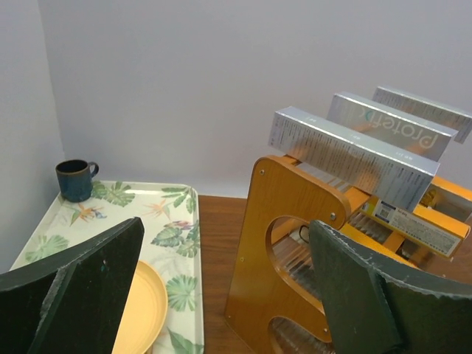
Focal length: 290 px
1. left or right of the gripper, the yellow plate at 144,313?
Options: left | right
left
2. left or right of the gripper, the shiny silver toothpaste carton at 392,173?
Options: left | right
right
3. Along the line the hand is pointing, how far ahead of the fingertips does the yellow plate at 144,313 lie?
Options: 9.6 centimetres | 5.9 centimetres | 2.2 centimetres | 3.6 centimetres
5.9 centimetres
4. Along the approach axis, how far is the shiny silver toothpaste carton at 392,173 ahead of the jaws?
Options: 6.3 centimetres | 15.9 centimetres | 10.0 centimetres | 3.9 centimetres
10.0 centimetres
